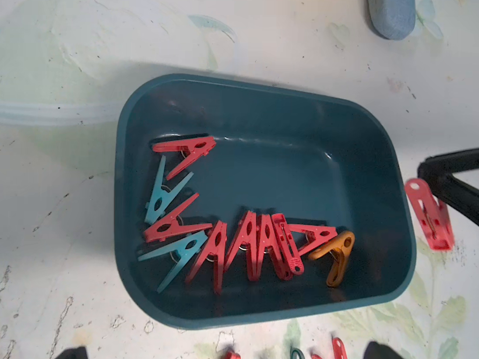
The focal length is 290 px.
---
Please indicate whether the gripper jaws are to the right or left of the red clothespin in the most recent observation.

left

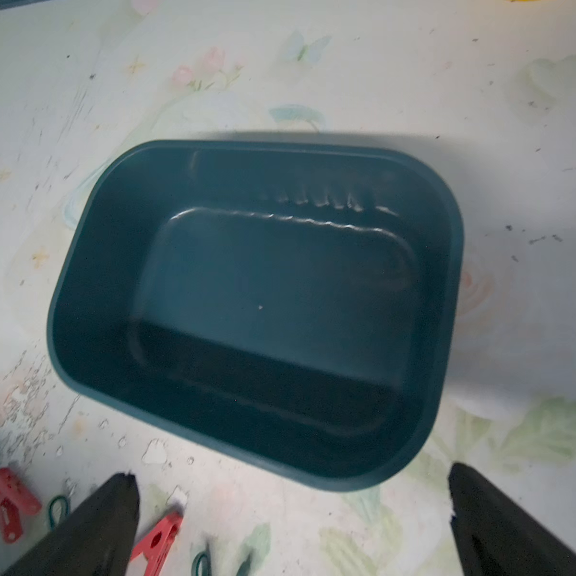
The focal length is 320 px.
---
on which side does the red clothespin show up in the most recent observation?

left

